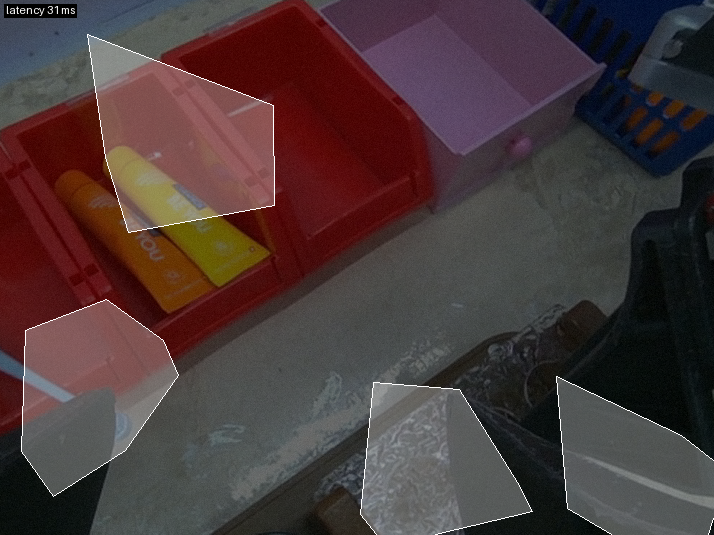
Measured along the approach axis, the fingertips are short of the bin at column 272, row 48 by 0.368 meters.
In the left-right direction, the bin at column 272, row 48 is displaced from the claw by 0.019 meters left.
